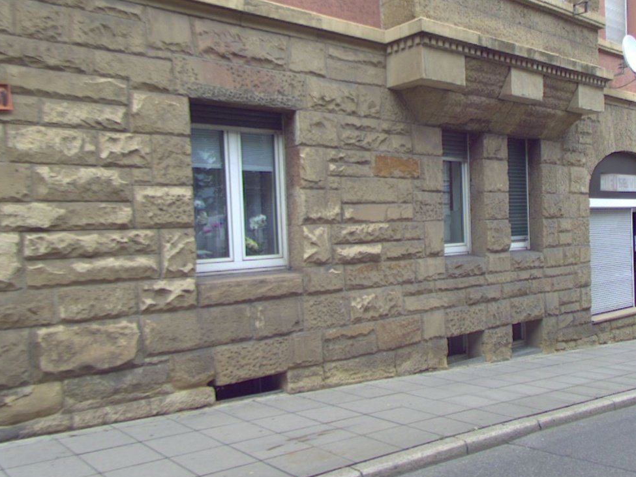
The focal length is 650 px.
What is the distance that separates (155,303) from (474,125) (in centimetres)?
522

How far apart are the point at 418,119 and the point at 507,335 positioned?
3.41 m

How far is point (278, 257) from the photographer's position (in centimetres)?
737

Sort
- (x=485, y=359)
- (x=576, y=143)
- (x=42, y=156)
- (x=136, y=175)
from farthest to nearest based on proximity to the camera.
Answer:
(x=576, y=143)
(x=485, y=359)
(x=136, y=175)
(x=42, y=156)

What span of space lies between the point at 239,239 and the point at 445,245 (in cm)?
304

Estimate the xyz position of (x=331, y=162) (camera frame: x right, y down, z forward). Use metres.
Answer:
(0.16, -0.84, 7.44)

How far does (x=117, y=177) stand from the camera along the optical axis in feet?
19.2

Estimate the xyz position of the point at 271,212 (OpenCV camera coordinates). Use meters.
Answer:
(-0.56, -0.29, 7.75)

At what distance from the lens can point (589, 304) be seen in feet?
35.7

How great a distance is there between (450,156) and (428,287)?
1986mm

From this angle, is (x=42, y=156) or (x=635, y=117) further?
(x=635, y=117)

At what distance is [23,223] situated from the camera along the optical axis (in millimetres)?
5417

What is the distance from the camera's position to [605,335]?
11234 mm

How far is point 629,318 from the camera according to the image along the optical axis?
1183cm

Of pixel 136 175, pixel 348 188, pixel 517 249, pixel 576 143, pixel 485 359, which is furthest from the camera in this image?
pixel 576 143

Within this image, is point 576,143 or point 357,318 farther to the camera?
point 576,143

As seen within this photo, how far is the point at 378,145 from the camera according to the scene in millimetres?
7936

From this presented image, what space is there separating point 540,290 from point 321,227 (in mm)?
4508

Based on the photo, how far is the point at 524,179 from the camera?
10.3m

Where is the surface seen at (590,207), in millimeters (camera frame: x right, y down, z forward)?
(4699, -521, 10974)

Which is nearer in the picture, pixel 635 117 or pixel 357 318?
pixel 357 318

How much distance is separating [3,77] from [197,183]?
2.31 meters

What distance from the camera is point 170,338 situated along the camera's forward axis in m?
6.17
